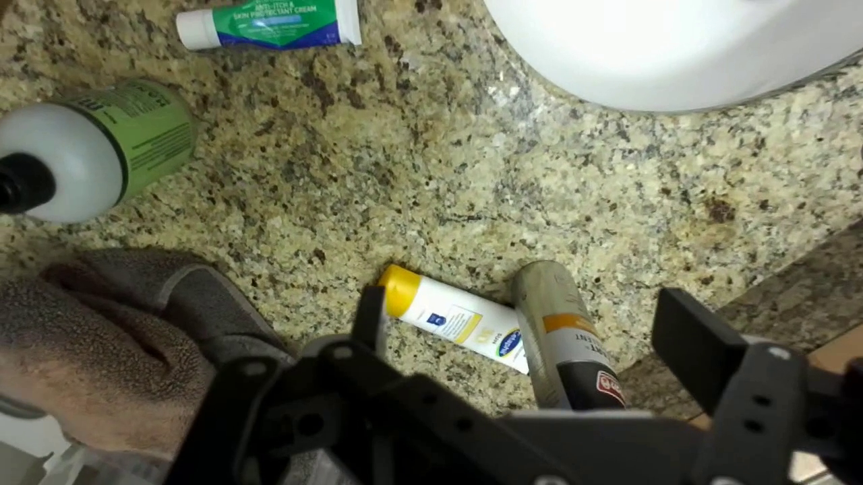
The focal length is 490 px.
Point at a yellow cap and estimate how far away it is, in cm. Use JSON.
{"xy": [400, 280], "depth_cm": 39.3}
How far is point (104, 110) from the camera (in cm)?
28.4
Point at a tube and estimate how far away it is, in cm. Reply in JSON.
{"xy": [271, 24], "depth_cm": 32.5}
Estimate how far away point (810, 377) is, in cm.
11.3
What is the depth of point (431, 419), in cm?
8.5
